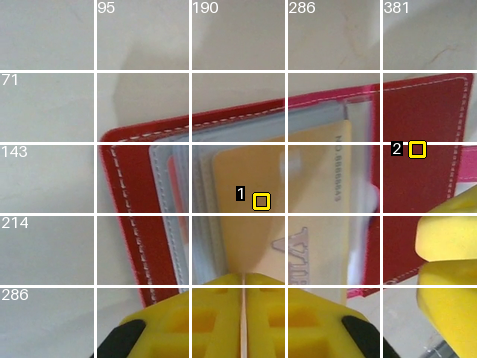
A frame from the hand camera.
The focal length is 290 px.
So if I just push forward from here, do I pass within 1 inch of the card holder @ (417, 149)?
No.

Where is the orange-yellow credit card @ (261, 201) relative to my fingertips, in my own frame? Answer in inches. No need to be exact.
Right: 0 inches, up: 1 inch, forward: 0 inches.

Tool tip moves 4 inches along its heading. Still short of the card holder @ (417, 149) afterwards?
No.

